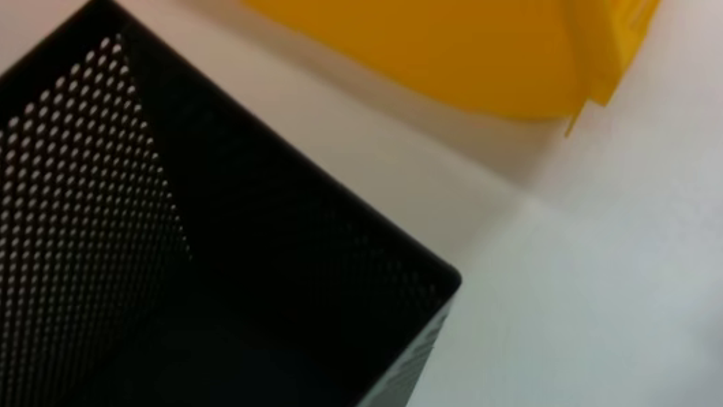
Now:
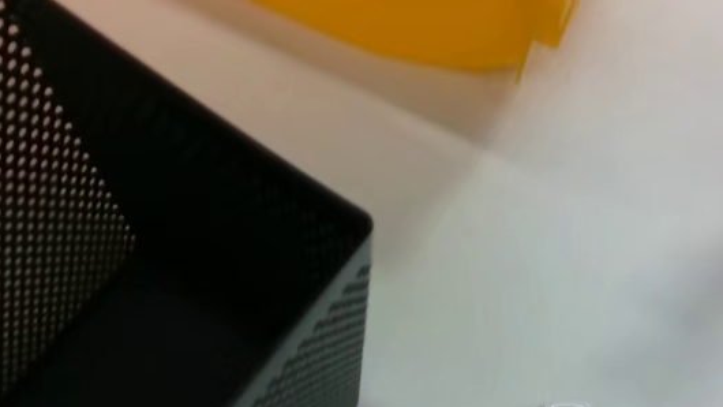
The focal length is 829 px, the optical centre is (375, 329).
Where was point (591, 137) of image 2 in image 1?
[628, 186]
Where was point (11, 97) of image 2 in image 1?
[112, 130]
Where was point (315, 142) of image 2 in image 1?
[366, 175]
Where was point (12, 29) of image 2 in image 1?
[123, 69]
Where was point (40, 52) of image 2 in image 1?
[142, 90]
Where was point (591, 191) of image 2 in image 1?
[626, 239]
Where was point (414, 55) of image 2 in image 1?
[465, 98]
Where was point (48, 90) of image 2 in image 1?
[143, 124]
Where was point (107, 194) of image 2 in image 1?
[177, 217]
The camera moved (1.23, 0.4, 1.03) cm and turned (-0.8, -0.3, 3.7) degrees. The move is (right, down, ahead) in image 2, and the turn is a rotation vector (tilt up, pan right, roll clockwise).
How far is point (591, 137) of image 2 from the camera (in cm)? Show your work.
In image 1: (628, 186)
Lens distortion: small
Corrected for the turn = (628, 186) rotated by (0.8, 0.3, -3.7) degrees = (623, 158)
Disparity in x = 623 - 591 = 32 px
Pixels from centre = 623 - 375 = 248 px
Depth = (focal length * move right - pixels from centre * move ahead) / disparity = (829 * 1.23 - 248 * 1.03) / 32 = (1019.67 - 255.44) / 32 = 764.23 / 32 = 23.9 cm
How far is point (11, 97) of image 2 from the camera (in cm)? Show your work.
In image 1: (112, 130)
Lens distortion: small
Corrected for the turn = (112, 130) rotated by (0.8, 0.3, -3.7) degrees = (103, 135)
Disparity in x = 103 - 11 = 92 px
Pixels from centre = 103 - 375 = -272 px
Depth = (focal length * move right - pixels from centre * move ahead) / disparity = (829 * 1.23 - (-272) * 1.03) / 92 = (1019.67 - (-280.16)) / 92 = 1299.83 / 92 = 14.1 cm
